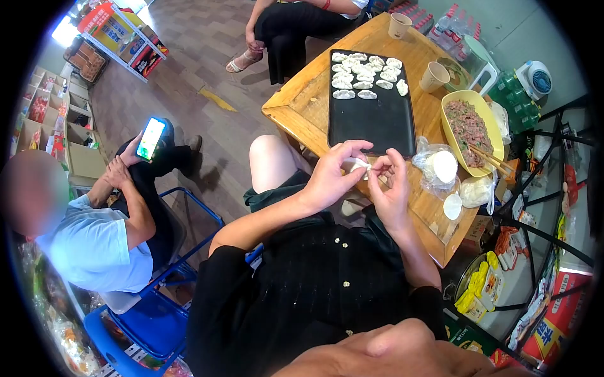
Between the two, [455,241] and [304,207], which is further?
[455,241]

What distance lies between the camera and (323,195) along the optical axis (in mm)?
302

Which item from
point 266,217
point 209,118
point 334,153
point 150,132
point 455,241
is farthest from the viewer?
point 209,118

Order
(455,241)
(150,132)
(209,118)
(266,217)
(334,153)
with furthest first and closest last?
1. (209,118)
2. (150,132)
3. (455,241)
4. (266,217)
5. (334,153)

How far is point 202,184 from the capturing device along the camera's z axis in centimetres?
113.8

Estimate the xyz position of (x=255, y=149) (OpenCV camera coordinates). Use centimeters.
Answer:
(-13.5, -11.3, 54.5)

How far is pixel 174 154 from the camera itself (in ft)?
2.789

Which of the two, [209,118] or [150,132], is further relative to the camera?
[209,118]

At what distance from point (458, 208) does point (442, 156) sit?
0.542 ft

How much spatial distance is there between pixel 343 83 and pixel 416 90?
22.9 cm

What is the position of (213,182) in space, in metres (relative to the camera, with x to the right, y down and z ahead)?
(-0.552, -0.042, 1.131)

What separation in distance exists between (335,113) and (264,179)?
0.857 feet

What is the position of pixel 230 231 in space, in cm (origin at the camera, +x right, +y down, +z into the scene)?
(-14.2, 8.5, 36.3)

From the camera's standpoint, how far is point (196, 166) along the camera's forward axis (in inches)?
43.86

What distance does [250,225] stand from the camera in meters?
0.350

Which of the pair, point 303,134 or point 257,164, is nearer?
point 303,134

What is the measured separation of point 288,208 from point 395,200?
178 millimetres

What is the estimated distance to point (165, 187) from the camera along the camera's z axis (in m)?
1.125

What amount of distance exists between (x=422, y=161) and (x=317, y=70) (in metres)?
0.371

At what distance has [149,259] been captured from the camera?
1.571 feet

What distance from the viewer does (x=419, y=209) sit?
43.0 cm

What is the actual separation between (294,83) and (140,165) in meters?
0.695

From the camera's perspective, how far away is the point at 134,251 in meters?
0.426
